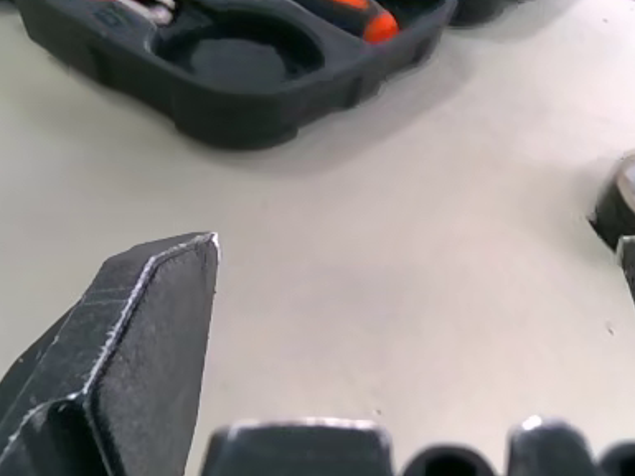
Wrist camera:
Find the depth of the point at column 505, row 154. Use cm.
26.1
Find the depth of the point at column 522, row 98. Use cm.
29.1
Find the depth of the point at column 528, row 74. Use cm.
30.6
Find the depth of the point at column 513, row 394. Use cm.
18.5
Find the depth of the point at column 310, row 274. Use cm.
20.5
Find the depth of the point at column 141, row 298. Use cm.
7.4
